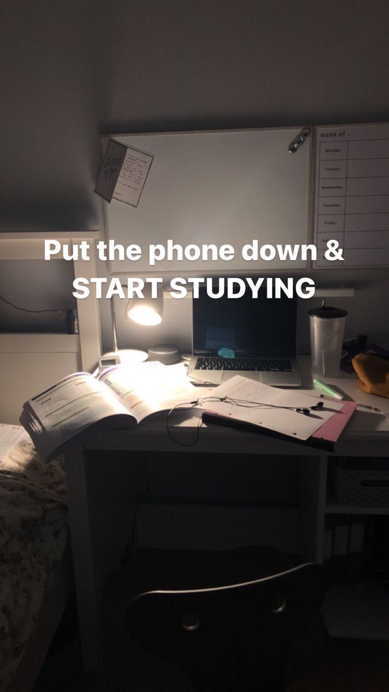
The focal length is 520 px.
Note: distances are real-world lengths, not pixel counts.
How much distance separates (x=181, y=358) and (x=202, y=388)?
0.94 feet

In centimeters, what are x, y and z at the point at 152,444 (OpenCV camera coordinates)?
(-11, 26, 139)

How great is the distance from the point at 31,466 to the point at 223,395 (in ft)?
1.99

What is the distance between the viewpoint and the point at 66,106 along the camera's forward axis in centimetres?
174

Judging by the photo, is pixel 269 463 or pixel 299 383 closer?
pixel 299 383

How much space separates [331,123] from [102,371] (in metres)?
1.09

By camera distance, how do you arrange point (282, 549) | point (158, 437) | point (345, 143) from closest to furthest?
point (158, 437)
point (345, 143)
point (282, 549)

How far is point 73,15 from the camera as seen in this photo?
5.40 feet

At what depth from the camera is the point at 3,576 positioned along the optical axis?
1179mm

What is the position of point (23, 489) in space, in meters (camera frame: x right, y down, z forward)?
(-0.46, 0.39, 1.41)

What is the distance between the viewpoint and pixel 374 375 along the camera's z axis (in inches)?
60.3

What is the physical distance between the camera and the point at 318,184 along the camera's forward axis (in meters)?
1.72

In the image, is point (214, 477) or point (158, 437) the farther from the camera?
point (214, 477)

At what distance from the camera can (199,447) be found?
1.38m

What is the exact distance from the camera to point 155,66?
66.0 inches

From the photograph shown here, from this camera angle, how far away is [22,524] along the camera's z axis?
4.29 ft

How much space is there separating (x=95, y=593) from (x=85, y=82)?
159 centimetres

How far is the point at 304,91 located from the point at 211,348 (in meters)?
0.88

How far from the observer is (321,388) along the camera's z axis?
1584mm

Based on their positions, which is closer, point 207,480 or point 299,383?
point 299,383

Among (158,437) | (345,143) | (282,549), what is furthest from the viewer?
(282,549)

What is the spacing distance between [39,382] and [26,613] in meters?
0.89

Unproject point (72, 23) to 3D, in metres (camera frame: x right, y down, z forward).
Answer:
(-0.39, -1.02, 1.65)
